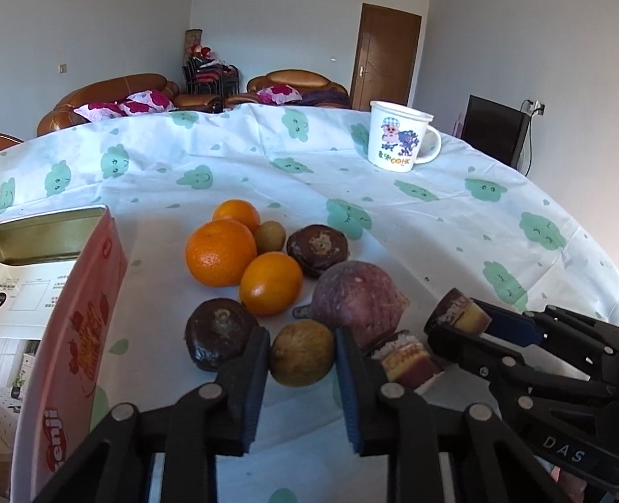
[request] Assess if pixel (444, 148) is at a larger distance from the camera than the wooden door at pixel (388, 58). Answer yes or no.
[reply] No.
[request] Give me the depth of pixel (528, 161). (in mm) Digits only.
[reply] 1284
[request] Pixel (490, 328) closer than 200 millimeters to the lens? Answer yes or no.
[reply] Yes.
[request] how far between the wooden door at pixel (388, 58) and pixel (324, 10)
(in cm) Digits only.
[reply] 118.1
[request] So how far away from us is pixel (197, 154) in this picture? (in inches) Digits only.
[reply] 15.1
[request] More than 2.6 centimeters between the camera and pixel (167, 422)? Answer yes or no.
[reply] Yes.
